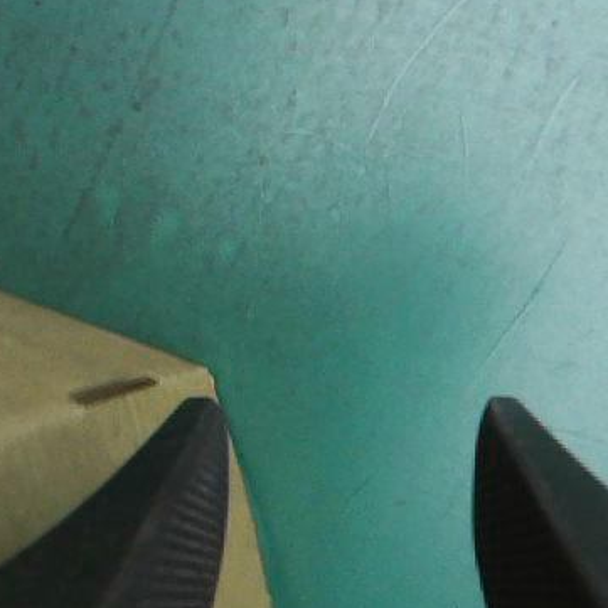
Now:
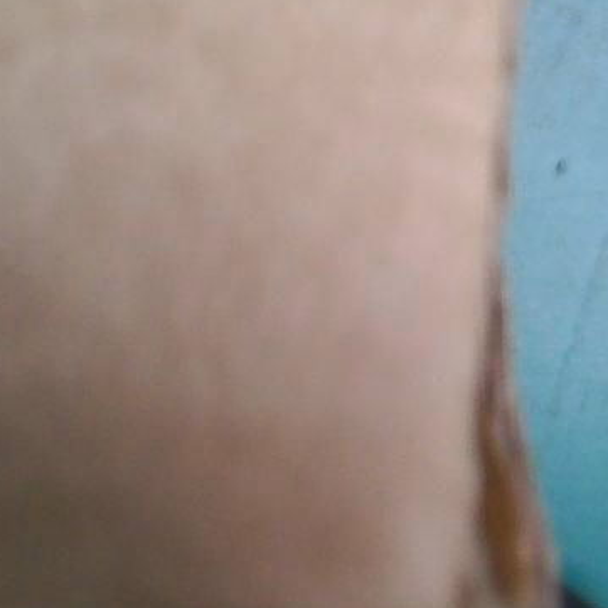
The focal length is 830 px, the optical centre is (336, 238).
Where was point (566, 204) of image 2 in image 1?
out of view
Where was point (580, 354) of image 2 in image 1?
out of view
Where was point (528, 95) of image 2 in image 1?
out of view
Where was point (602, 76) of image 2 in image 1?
out of view
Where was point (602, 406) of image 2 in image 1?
out of view
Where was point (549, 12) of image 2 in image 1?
out of view
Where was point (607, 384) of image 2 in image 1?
out of view
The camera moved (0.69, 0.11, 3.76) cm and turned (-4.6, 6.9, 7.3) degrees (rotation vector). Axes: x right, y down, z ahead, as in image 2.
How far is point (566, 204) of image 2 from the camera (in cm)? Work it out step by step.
Match in image 1: out of view, so can't triangulate
Estimated depth ≈ 22.0 cm
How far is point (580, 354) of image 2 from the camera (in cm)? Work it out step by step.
Match in image 1: out of view, so can't triangulate
Estimated depth ≈ 22.7 cm
